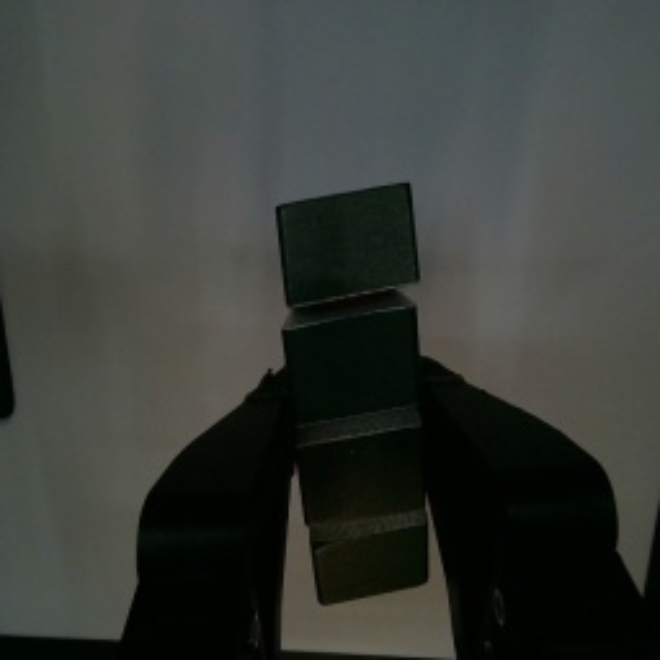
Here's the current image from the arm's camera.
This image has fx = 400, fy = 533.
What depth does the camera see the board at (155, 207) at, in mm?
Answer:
About 177 mm
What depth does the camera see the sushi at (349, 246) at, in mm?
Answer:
About 101 mm
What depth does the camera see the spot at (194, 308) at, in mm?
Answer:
About 184 mm
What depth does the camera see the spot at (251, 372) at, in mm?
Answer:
About 188 mm
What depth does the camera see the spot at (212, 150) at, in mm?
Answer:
About 172 mm
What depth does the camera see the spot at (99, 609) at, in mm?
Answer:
About 213 mm
